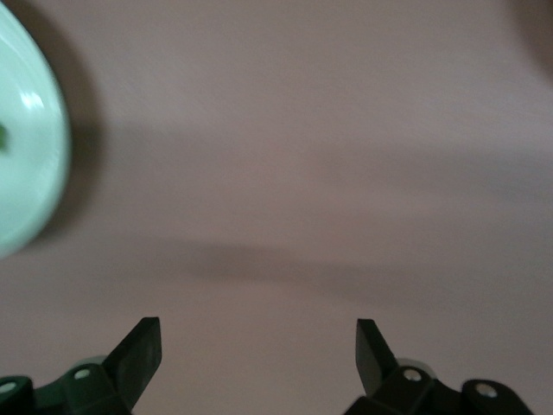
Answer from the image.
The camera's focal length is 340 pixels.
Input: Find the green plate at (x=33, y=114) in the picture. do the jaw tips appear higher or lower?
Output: Lower
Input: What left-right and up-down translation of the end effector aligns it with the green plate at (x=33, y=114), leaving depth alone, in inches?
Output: Left by 6.6 inches, then up by 4.9 inches
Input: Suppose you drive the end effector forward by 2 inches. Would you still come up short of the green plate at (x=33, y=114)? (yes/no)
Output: Yes
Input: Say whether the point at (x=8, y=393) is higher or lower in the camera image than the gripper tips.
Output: Lower
